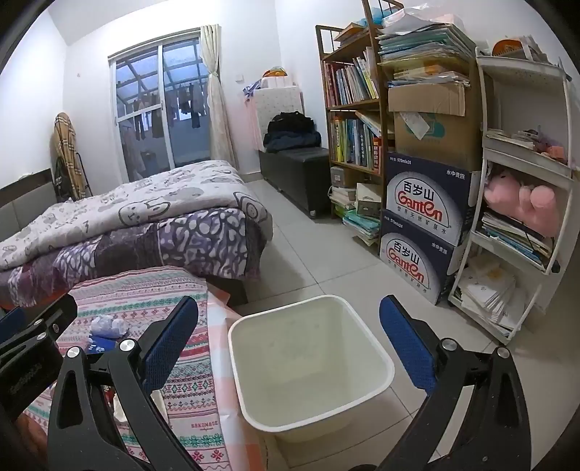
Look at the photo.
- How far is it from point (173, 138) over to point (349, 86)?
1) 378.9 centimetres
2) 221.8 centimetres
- 2
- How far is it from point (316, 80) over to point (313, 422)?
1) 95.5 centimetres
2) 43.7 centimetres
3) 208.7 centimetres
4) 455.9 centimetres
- 3
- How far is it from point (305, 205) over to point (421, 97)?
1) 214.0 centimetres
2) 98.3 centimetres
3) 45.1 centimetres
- 2
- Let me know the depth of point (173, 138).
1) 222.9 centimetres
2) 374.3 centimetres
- 1
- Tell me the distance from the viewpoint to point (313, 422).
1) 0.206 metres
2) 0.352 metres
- 1
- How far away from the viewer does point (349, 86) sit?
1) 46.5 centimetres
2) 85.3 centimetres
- 2
